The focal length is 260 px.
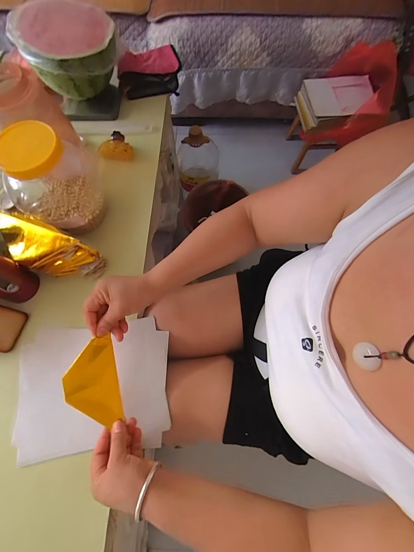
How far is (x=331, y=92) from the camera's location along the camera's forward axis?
3.109 feet

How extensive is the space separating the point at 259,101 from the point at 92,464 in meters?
1.314

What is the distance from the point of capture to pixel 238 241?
42.1cm

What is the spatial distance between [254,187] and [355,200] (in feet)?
3.759

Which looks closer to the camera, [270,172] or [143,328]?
[143,328]

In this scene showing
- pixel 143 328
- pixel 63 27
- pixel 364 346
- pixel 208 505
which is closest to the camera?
pixel 364 346

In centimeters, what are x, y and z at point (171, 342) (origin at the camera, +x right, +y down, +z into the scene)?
(-6.6, 12.5, 48.2)

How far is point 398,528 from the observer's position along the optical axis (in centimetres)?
24.9

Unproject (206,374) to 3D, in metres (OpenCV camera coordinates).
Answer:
(0.000, 0.177, 0.465)

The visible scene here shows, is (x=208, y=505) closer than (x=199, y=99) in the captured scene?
Yes

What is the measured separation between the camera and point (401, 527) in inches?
9.84

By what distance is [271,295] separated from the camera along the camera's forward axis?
385 millimetres

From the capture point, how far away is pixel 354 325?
0.834 feet

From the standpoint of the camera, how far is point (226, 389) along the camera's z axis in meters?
0.455

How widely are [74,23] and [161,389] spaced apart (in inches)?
30.08

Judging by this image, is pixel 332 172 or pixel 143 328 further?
pixel 143 328

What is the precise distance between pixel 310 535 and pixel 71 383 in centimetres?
36.2

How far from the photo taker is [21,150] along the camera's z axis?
372 millimetres

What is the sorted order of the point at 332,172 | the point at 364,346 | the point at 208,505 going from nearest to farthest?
the point at 364,346, the point at 332,172, the point at 208,505

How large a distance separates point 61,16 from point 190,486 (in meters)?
0.890

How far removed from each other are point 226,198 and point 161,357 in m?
0.602

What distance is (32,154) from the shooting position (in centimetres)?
37.5

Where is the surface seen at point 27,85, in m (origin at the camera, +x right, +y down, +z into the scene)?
(-0.305, -0.324, 0.438)
